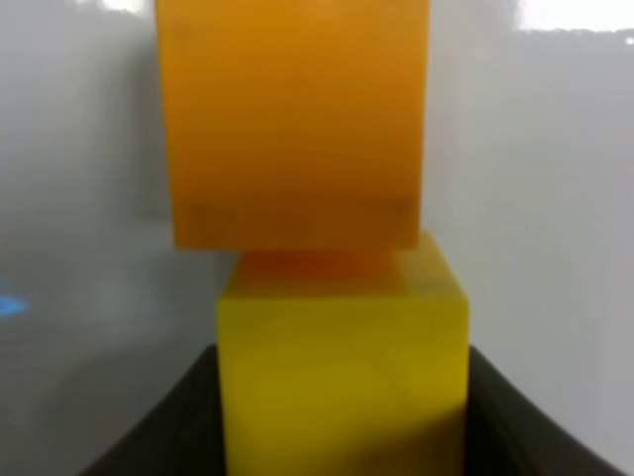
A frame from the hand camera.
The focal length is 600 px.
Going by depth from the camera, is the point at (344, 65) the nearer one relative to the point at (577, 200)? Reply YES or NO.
YES
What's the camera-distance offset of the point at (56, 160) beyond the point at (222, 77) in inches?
around 2 inches
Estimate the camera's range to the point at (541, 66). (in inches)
around 7 inches
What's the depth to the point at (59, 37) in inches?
around 6 inches
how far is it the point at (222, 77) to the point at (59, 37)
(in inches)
around 3 inches
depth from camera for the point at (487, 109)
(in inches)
around 7 inches
